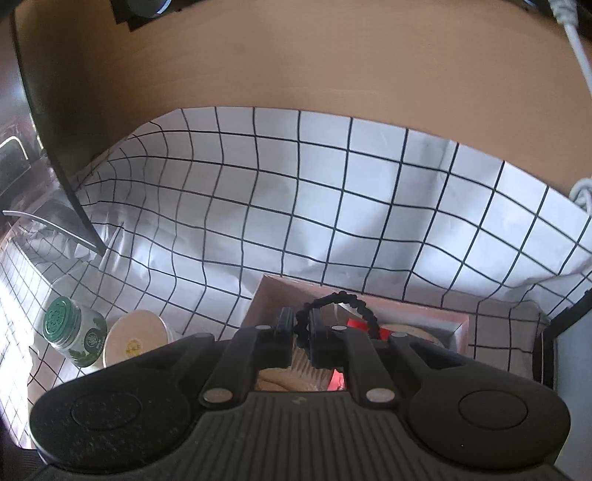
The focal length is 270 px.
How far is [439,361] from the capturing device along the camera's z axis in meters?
0.067

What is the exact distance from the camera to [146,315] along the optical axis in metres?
0.208

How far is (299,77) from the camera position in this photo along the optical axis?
180 mm

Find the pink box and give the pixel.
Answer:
(407, 309)

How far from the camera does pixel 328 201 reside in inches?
9.59

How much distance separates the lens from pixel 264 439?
0.043 metres

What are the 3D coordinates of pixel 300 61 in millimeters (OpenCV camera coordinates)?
(3, -136, 168)

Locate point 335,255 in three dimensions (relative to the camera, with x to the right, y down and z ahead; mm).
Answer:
(37, 8, 270)

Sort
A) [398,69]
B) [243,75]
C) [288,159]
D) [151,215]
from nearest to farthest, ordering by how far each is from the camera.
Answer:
[398,69] < [243,75] < [288,159] < [151,215]

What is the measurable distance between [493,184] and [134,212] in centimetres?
42.0

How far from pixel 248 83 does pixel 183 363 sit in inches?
8.36

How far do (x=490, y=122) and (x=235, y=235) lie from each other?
0.860 feet

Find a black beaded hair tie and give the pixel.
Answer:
[347,300]

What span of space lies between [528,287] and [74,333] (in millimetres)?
503

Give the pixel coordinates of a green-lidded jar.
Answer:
[63, 326]

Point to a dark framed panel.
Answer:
[32, 106]

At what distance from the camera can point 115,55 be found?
0.190 m

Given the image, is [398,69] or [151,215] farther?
[151,215]

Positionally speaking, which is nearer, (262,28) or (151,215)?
(262,28)

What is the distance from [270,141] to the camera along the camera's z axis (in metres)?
0.231

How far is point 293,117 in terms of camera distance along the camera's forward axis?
209mm
